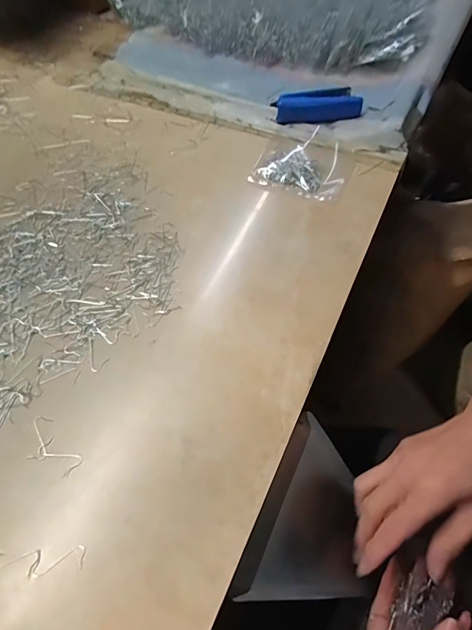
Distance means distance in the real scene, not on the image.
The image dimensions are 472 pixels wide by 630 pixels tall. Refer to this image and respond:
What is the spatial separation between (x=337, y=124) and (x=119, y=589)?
516 mm

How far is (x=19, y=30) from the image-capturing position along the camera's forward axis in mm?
661

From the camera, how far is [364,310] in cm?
80.1

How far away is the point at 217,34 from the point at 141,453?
559 mm

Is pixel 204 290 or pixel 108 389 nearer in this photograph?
pixel 108 389

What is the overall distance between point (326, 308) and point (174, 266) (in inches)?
5.92

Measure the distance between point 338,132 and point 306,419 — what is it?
34.7 centimetres

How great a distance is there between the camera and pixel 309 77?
22.54 inches

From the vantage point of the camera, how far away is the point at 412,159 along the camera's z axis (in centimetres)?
88.3

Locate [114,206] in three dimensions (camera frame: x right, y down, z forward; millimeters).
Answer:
(-127, -109, 438)

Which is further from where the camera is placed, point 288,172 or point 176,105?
point 176,105

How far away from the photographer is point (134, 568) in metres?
0.248

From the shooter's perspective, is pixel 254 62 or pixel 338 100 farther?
pixel 254 62

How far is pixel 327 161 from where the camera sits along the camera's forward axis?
46.6cm

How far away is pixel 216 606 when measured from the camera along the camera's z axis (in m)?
0.233

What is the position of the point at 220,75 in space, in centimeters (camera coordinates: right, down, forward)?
(-2.1, -31.0, 58.0)

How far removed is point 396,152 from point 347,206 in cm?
10.4

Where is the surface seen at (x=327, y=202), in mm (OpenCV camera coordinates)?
(94, -112, 431)

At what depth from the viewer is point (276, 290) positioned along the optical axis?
0.382 metres

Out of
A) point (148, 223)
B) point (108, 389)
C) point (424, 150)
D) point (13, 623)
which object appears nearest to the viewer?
point (13, 623)

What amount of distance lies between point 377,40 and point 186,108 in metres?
0.254

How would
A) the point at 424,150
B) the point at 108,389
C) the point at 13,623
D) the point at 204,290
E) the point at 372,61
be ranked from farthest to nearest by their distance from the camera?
1. the point at 424,150
2. the point at 372,61
3. the point at 204,290
4. the point at 108,389
5. the point at 13,623

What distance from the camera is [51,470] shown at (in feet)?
0.942
